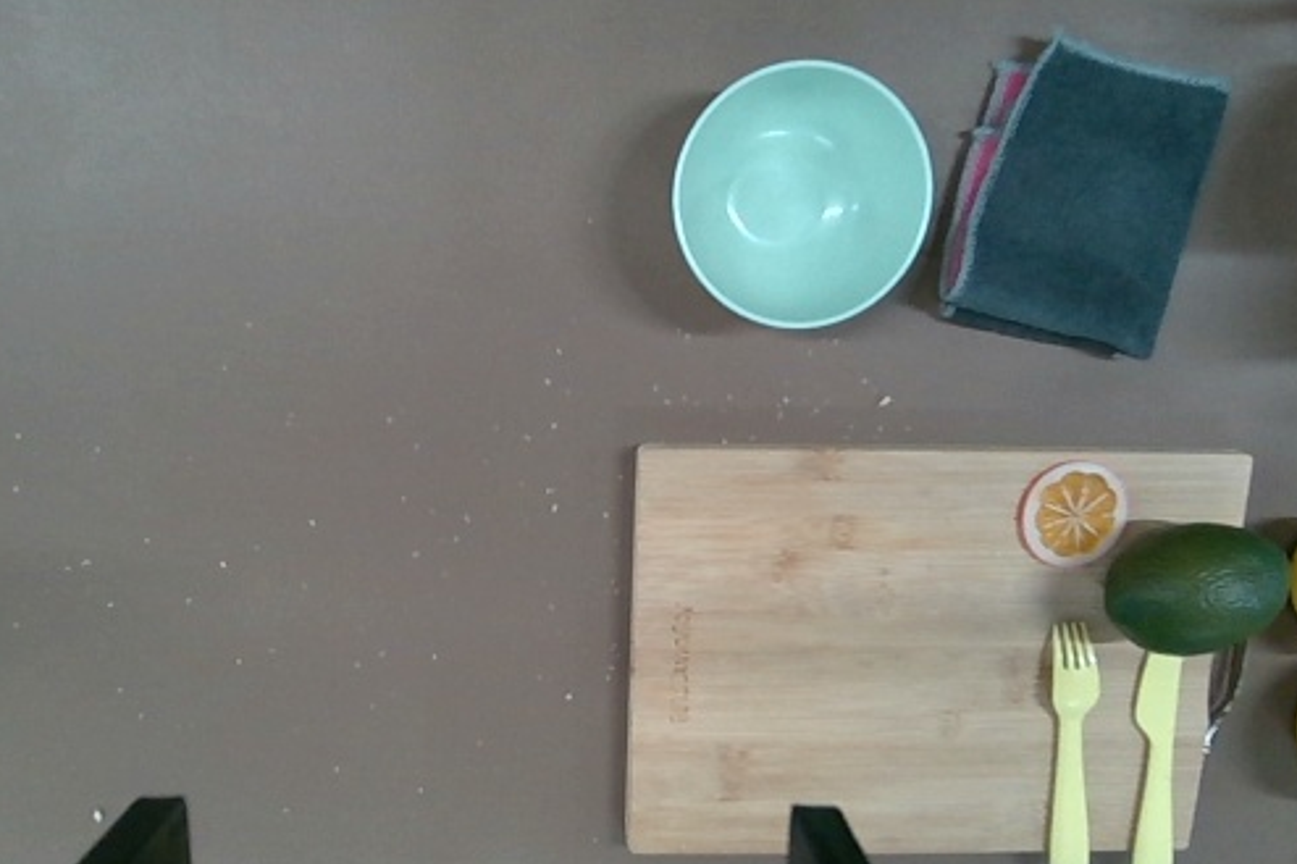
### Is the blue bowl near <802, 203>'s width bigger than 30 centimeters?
no

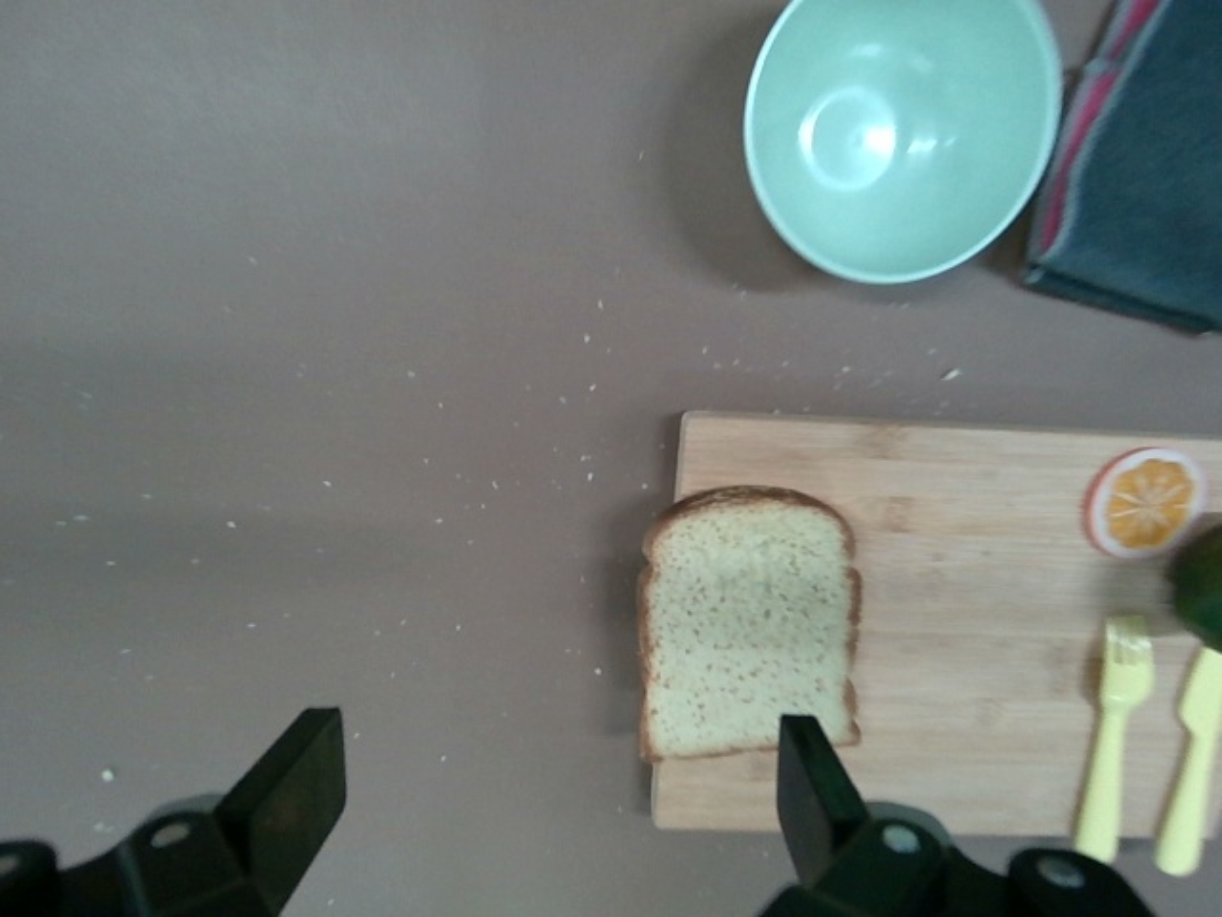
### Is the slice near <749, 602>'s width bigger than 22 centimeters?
no

